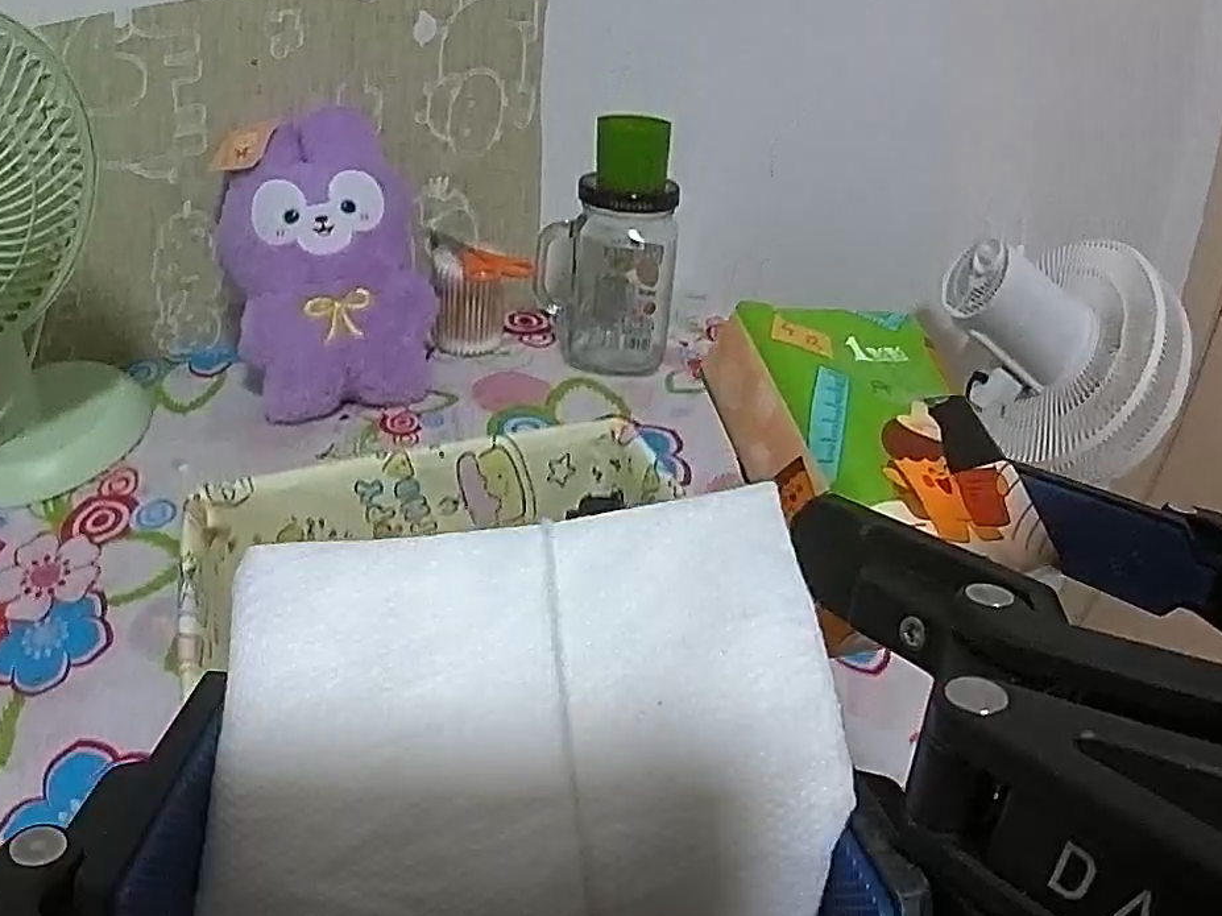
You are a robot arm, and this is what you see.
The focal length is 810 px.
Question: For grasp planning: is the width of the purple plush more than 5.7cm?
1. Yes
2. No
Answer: 1.

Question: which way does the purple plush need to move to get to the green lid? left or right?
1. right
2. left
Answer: 1.

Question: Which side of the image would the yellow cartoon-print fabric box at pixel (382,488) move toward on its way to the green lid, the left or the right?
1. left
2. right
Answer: 2.

